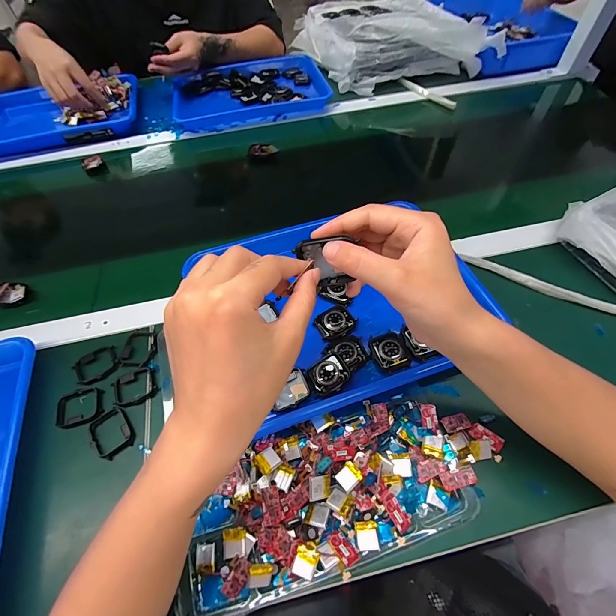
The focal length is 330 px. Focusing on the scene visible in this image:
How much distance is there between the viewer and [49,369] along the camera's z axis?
38.3cm

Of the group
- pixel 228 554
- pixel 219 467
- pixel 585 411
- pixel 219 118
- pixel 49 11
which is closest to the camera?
pixel 219 467

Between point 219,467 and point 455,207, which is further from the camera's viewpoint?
point 455,207

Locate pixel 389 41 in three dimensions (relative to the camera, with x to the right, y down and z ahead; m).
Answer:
(0.164, -0.536, 0.669)

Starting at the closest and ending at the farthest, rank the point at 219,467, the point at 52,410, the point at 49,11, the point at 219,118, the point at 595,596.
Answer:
the point at 219,467, the point at 52,410, the point at 595,596, the point at 219,118, the point at 49,11

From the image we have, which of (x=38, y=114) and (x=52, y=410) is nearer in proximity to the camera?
(x=52, y=410)

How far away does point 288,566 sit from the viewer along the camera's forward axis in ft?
0.900

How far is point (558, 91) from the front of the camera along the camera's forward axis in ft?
2.276

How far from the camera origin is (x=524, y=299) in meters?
0.405

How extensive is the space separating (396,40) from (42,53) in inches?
26.60

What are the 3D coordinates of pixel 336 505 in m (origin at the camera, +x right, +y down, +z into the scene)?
(0.024, 0.170, 0.287)

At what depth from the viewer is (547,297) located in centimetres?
40.2

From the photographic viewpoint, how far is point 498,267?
42.4 centimetres

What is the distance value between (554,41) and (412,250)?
775 millimetres

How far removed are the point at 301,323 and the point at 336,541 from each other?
209 millimetres

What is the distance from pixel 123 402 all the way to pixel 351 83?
0.732 metres

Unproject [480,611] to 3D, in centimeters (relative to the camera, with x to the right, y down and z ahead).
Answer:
(18.1, 31.9, 34.9)

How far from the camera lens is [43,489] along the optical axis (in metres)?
0.338

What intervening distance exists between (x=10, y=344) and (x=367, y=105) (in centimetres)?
72.4

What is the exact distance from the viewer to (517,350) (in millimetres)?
223

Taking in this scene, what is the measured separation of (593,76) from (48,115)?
1230 mm

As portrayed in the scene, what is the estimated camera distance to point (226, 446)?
7.05 inches

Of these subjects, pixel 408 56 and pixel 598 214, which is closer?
pixel 598 214
